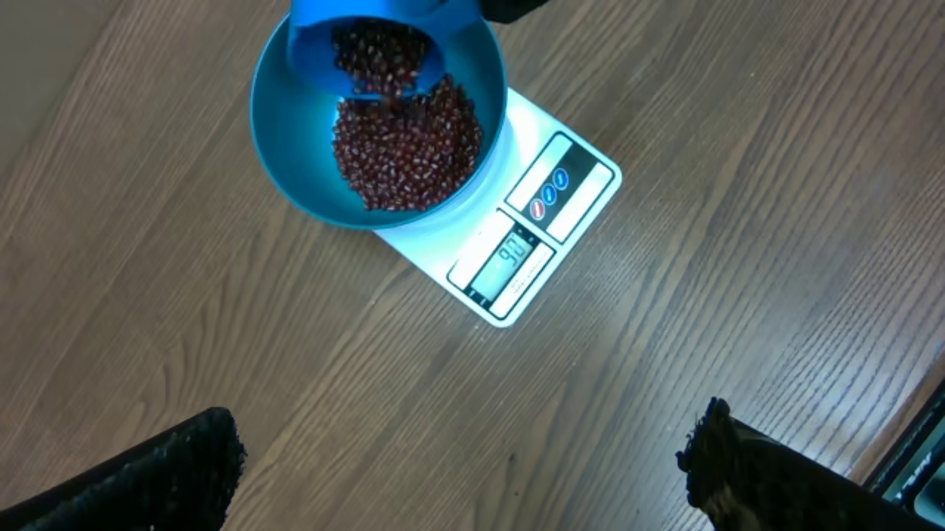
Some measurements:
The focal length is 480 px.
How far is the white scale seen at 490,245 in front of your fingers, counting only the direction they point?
Around 263 mm to go.
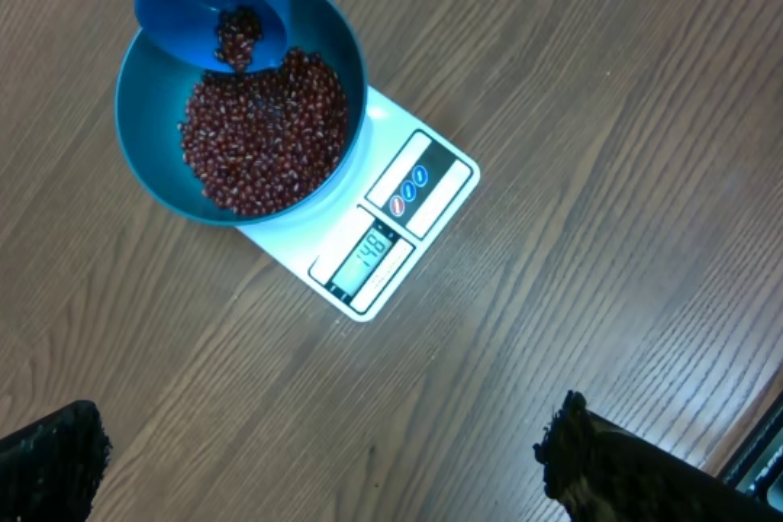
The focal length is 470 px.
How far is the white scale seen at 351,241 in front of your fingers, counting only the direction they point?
Around 263 mm to go.
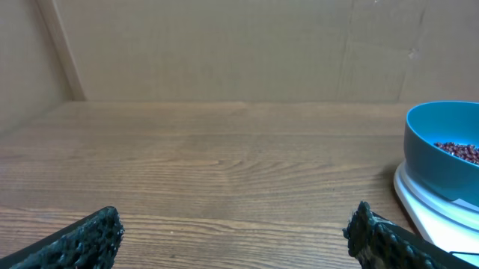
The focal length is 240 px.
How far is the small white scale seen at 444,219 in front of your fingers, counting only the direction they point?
Around 122 mm to go.
